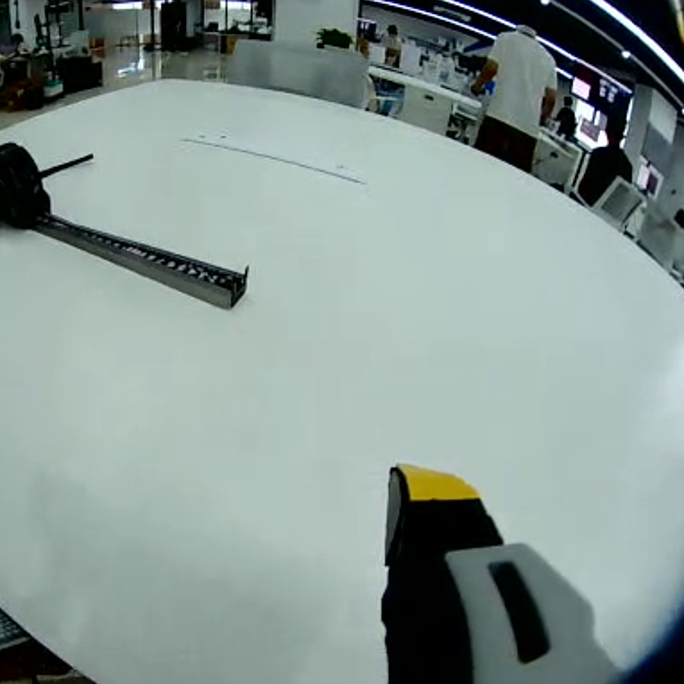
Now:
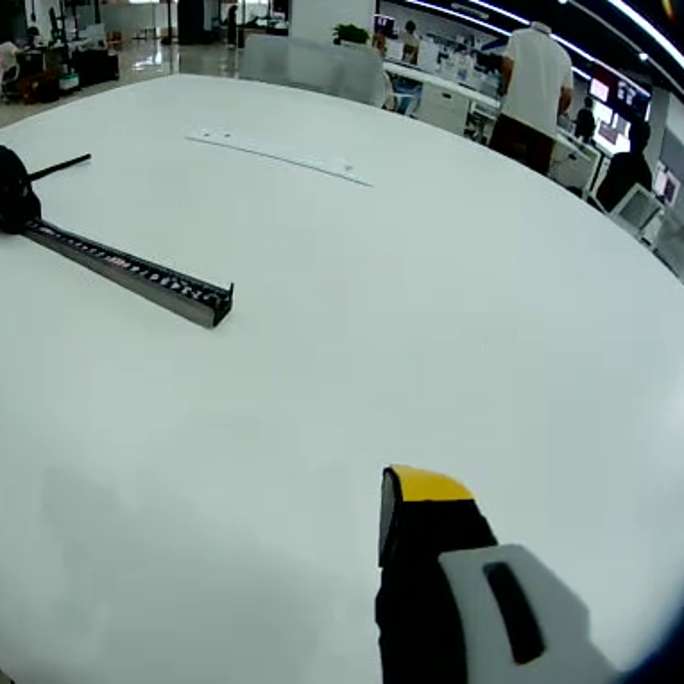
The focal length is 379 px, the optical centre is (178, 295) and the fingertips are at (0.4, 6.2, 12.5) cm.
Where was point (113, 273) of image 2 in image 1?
[129, 262]
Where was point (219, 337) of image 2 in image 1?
[235, 317]
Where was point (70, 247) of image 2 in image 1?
[85, 240]
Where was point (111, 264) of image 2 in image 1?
[127, 254]
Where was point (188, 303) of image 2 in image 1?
[205, 287]
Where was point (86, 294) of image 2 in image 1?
[100, 283]
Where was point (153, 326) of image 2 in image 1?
[167, 312]
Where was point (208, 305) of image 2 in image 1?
[225, 287]
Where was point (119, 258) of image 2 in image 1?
[134, 248]
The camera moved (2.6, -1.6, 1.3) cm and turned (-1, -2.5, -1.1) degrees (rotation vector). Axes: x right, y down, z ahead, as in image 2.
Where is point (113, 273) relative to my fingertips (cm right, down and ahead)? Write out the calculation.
In image 1: (129, 262)
Lens distortion: small
With the camera's turn undone = (129, 262) rotated by (1, 2.5, 1.1) degrees = (146, 255)
Disparity in x = 146 - 113 = 33 px
Pixels from centre = 146 - 178 = -32 px
Depth = (focal length * move right - pixels from centre * move ahead) / disparity = (379 * 2.6 - (-32) * 1.3) / 33 = (985.4 - (-41.6)) / 33 = 1027 / 33 = 31.1 cm
Right of the camera = (x - centre x) * depth / focal length = (113 - 178) * 31.1 / 379 = -5.3 cm
Down from the camera = (y - centre y) * depth / focal length = (273 - 295) * 31.1 / 379 = -1.8 cm
From the fingertips = (right, down, depth) - fingertips = (-5.3, -1.8, 31.1) - (0.4, 6.2, 12.5) = (-5.7, -8.0, 18.6) cm
Is that point where the fingertips would close? no
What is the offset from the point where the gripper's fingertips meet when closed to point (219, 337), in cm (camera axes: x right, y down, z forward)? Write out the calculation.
In image 1: (235, 317)
Lens distortion: small
With the camera's turn undone = (235, 317) rotated by (1, 2.5, 1.1) degrees = (252, 312)
Disparity in x = 252 - 219 = 33 px
Pixels from centre = 252 - 178 = 74 px
Depth = (focal length * move right - pixels from centre * move ahead) / disparity = (379 * 2.6 - 74 * 1.3) / 33 = (985.4 - 96.2) / 33 = 889.2 / 33 = 26.9 cm
Right of the camera = (x - centre x) * depth / focal length = (219 - 178) * 26.9 / 379 = 2.9 cm
Down from the camera = (y - centre y) * depth / focal length = (337 - 295) * 26.9 / 379 = 3.0 cm
From the fingertips = (right, down, depth) - fingertips = (2.9, 3.0, 26.9) - (0.4, 6.2, 12.5) = (2.5, -3.2, 14.4) cm
Is that point where the fingertips would close? no
